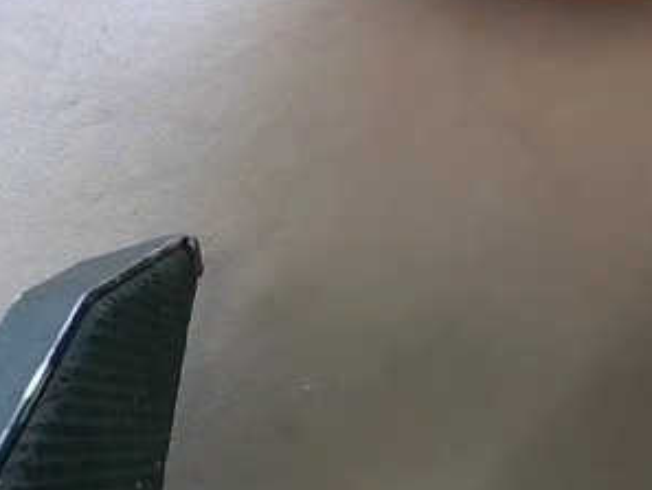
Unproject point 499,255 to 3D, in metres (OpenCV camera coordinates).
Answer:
(0.021, 0.002, 0.106)

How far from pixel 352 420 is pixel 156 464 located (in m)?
0.02

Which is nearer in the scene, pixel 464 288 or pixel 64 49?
pixel 464 288

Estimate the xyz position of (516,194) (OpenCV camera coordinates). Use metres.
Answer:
(0.025, -0.006, 0.110)

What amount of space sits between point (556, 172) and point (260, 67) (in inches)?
1.89

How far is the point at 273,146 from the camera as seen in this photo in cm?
12.2

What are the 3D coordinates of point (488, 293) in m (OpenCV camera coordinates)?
(0.019, 0.006, 0.103)

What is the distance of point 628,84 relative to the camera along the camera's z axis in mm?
118

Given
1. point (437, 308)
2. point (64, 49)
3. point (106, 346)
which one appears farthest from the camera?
point (64, 49)

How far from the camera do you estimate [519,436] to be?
92 mm

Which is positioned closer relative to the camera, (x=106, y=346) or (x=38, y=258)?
(x=106, y=346)

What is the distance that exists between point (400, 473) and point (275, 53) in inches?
2.71

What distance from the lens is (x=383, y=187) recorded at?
0.12 meters

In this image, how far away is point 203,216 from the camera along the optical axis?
116mm

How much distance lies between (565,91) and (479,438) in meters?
0.05

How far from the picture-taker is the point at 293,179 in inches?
4.65

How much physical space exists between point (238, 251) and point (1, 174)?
38 mm

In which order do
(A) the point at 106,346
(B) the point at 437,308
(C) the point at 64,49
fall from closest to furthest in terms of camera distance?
(A) the point at 106,346 < (B) the point at 437,308 < (C) the point at 64,49

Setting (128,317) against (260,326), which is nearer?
(128,317)

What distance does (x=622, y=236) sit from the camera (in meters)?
0.10

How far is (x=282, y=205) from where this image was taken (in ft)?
0.38

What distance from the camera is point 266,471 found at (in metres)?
0.10
